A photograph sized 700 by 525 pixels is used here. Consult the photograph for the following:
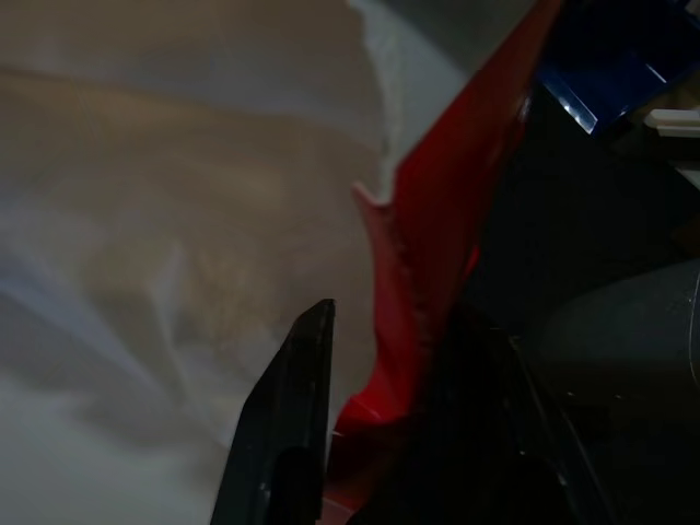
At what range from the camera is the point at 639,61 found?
2.882 feet

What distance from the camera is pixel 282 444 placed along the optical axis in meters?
0.066

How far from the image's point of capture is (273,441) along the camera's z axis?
67mm

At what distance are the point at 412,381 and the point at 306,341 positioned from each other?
2.2 centimetres

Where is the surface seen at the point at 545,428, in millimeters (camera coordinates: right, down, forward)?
(29, 26, 67)

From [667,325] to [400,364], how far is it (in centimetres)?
22.4

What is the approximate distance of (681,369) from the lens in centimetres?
22.5

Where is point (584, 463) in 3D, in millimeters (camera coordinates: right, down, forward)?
(35, 31, 65)

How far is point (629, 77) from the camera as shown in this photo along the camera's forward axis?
86.8 centimetres

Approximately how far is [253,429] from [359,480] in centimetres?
3.1

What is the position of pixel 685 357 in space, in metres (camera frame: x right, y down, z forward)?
(0.169, 0.050, 0.222)

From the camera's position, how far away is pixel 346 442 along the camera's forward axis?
0.080 m

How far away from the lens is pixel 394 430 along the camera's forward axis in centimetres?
7.4

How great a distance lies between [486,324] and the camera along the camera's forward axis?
0.083 meters

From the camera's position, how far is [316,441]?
0.068m
